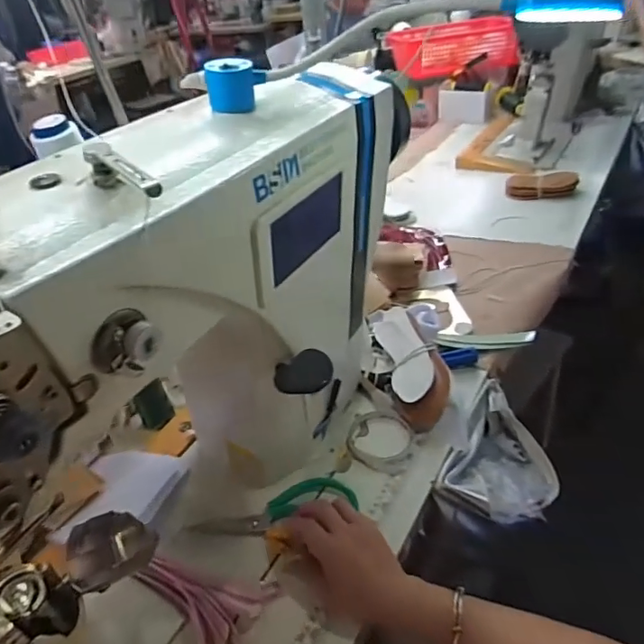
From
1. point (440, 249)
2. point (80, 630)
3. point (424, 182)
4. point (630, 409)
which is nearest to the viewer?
point (80, 630)

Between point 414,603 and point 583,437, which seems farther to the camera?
point 583,437

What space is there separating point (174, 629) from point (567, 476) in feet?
6.012

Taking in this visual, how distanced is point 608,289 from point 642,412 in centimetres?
41.5

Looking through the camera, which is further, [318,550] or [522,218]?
[522,218]

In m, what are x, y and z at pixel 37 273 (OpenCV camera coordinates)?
(-0.141, -0.024, 0.252)

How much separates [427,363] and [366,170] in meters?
0.295

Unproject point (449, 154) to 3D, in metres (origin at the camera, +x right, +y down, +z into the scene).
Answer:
(0.346, -0.454, 1.376)

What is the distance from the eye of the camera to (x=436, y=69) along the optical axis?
5.701 feet

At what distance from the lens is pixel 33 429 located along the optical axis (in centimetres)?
23.7

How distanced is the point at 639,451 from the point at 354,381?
1.422 meters

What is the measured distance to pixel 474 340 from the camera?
757mm

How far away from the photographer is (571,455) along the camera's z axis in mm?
1912

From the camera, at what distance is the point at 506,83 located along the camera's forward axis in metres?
1.613

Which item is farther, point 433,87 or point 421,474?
point 433,87

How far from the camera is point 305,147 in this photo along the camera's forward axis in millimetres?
396

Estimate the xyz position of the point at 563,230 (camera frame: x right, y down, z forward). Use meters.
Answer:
(0.465, -0.177, 0.979)

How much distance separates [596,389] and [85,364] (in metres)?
1.834

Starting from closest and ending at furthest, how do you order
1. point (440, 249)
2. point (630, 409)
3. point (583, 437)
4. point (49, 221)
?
point (49, 221) → point (440, 249) → point (630, 409) → point (583, 437)

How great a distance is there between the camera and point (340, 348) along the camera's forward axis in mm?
710

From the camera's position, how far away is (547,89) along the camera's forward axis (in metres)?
1.215

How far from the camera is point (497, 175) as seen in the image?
125.7cm

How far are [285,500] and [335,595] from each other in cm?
12.7
